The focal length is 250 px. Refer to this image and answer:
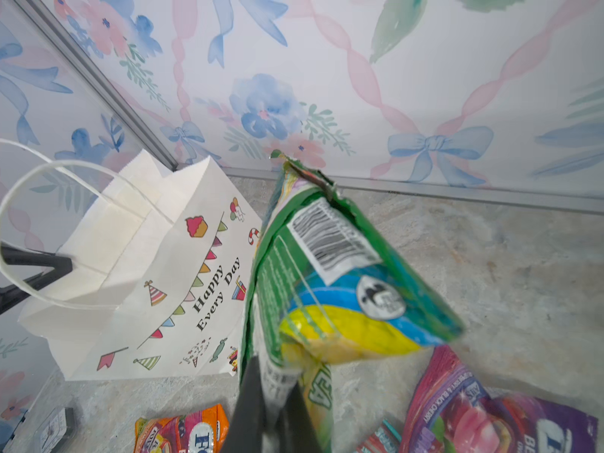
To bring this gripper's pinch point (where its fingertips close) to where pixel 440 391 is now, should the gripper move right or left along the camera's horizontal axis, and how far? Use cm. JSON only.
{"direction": "right", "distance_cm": 17.0}

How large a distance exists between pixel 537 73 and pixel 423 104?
0.12 m

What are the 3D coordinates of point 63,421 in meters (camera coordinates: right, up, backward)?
(-0.429, -0.331, -0.409)

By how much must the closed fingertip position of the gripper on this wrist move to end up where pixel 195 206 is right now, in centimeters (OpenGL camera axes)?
(-8.7, 6.8, -13.2)

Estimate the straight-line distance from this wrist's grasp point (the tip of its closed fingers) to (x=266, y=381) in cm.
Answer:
2.3

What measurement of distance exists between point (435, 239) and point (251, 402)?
439 mm

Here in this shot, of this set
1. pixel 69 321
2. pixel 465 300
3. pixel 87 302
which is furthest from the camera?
pixel 465 300

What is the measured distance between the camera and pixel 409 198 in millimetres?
490

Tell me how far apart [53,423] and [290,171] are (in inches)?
25.22

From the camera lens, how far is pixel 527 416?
296 mm

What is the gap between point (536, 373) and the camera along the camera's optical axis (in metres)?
0.34

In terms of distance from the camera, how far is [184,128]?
0.60 meters

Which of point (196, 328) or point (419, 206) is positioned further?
point (419, 206)

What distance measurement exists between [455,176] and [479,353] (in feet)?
0.90

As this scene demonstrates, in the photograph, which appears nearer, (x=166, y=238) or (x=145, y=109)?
(x=166, y=238)

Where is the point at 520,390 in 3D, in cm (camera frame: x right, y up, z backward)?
(25.7, -18.2, -33.5)

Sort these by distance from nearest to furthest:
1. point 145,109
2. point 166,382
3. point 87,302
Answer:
point 87,302
point 166,382
point 145,109

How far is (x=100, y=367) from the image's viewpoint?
0.20 meters

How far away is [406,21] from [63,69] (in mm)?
660

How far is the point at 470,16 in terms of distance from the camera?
303mm

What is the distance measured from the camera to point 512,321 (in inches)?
14.53

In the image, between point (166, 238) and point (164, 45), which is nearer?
point (166, 238)

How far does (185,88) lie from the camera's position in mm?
502

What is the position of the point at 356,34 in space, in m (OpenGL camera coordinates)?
(0.070, 0.237, -0.345)

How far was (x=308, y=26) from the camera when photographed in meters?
0.35

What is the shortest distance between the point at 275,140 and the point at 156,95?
29.0cm

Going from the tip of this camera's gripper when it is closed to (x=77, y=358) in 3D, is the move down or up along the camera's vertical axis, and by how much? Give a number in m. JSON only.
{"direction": "down", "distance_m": 0.057}
